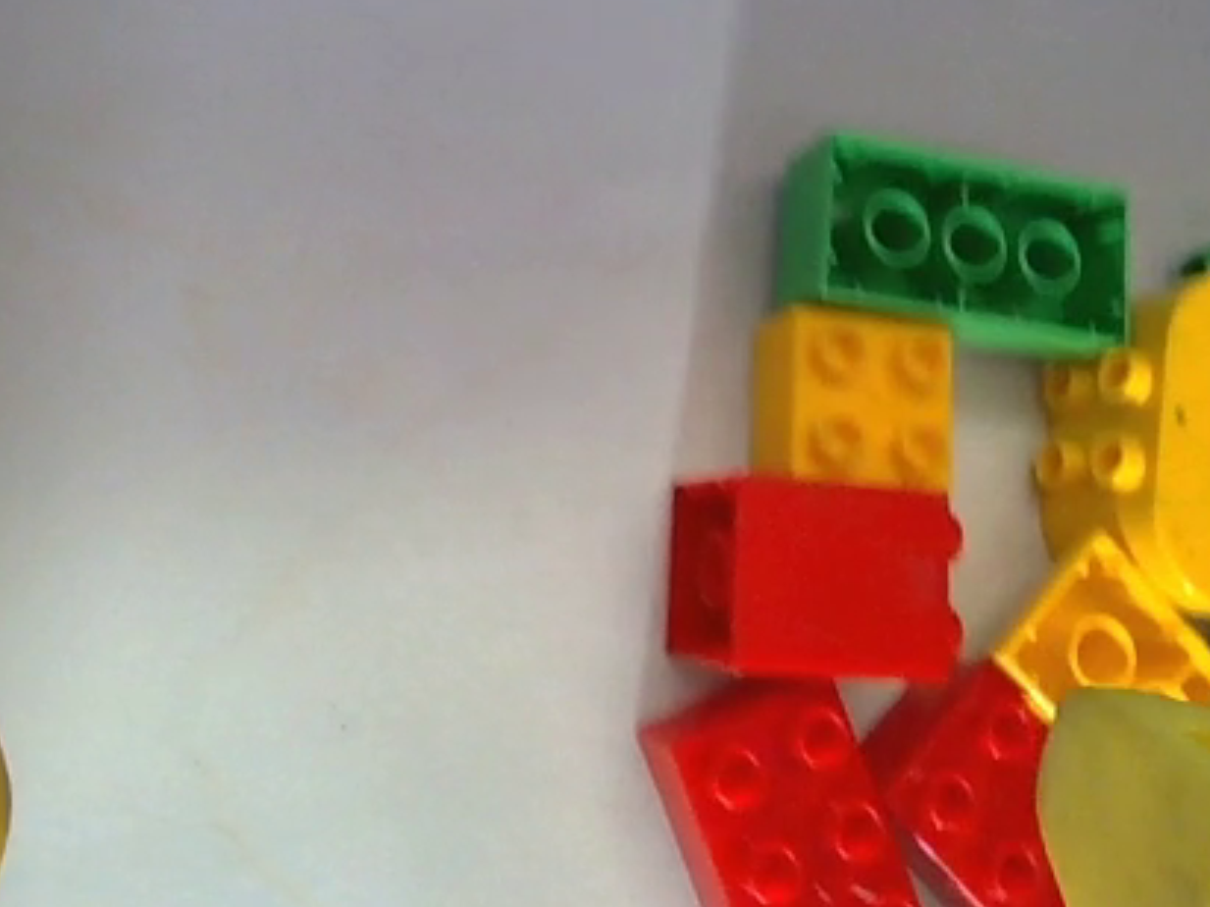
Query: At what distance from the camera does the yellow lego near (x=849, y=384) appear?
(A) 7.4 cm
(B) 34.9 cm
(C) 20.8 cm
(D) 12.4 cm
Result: (C) 20.8 cm
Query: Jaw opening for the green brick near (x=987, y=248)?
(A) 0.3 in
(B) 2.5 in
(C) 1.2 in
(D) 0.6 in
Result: (C) 1.2 in
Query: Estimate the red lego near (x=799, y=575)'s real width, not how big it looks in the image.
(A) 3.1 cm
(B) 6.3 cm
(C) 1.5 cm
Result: (A) 3.1 cm
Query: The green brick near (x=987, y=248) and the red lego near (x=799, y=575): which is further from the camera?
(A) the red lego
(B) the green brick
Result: (B) the green brick
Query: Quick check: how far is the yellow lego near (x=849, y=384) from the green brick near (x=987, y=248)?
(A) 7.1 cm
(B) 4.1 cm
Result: (B) 4.1 cm
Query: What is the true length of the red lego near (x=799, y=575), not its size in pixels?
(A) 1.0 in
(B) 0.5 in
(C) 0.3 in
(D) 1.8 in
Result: (D) 1.8 in
